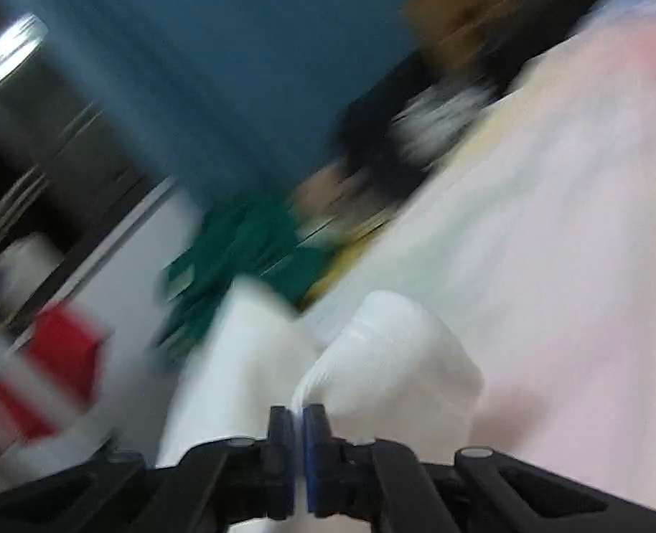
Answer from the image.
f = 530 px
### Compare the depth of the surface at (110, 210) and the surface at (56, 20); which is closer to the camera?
the surface at (56, 20)

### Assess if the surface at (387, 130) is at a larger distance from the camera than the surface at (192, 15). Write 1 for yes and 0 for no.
0

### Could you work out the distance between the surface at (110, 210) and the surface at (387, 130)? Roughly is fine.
1.0 m

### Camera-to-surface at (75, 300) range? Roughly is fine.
1.6 m

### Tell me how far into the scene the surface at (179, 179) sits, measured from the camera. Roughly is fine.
1.5 m

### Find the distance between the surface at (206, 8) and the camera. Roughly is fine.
1.5 m

